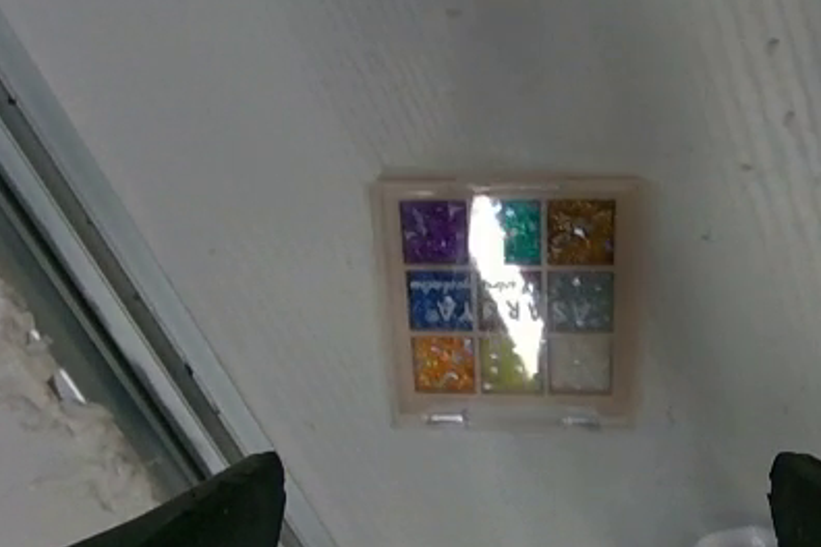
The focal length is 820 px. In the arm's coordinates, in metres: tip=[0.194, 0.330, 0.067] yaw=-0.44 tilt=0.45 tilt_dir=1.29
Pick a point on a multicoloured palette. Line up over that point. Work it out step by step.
Multicoloured palette: pixel (511, 303)
Where the gripper would land: (546, 314)
Offset right in the image ≈ -0.010 m
Offset up in the image ≈ 0.003 m
Image right, in the arm's axes = (cos(yaw), sin(yaw)) = (cos(-0.44), sin(-0.44)) = (0.905, -0.426)
Image up, in the arm's axes = (-sin(yaw), cos(yaw)) = (0.426, 0.905)
Move = offset right * image right + offset up * image up = -0.010 * (0.905, -0.426) + 0.003 * (0.426, 0.905) = (-0.008, 0.007) m
Target = tip + move = (0.194, 0.330) + (-0.008, 0.007) = (0.186, 0.337) m
Distance to move = sqrt((-0.008)^2 + 0.007^2) = 0.011 m
Lined up before moving (within 0.02 m)? 0.011 < 0.02, so yes
